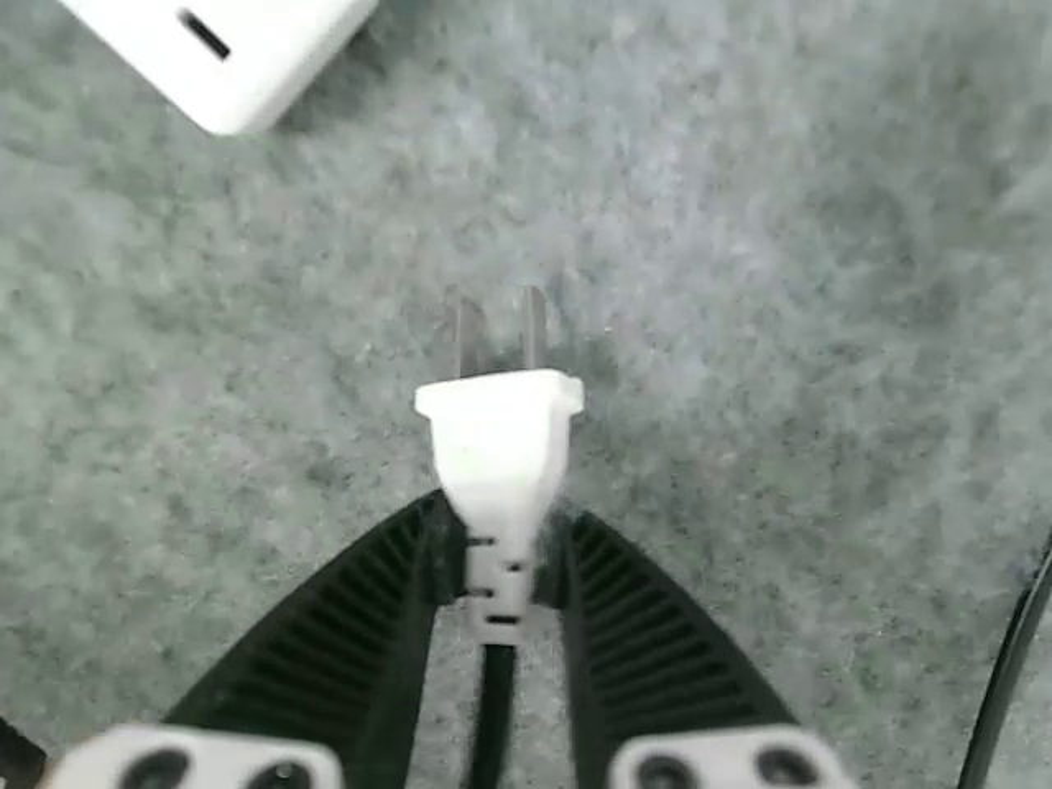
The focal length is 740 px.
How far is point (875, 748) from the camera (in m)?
0.173
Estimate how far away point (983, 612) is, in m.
0.162
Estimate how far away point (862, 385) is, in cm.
13.8
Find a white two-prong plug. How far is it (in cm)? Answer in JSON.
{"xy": [497, 431], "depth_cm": 11.7}
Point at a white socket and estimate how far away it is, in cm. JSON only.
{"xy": [232, 50], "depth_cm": 9.9}
